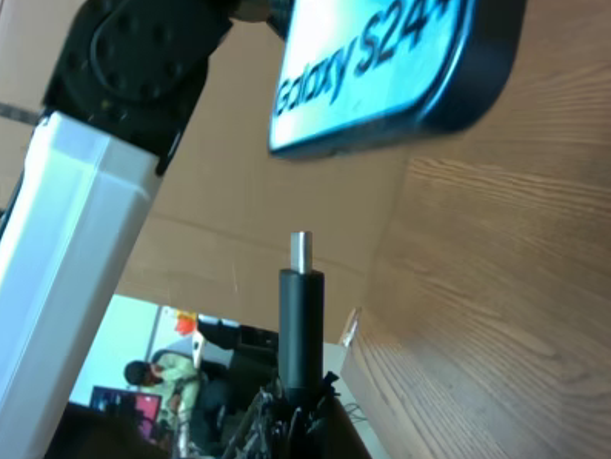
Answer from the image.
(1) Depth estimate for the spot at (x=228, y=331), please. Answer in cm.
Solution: 367.7
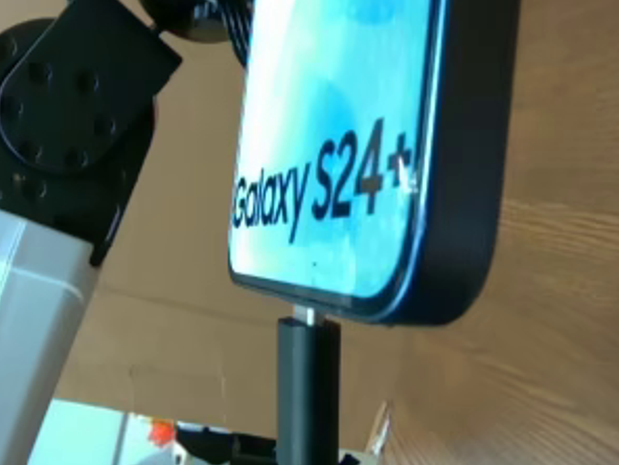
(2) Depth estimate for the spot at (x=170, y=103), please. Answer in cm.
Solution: 83.0
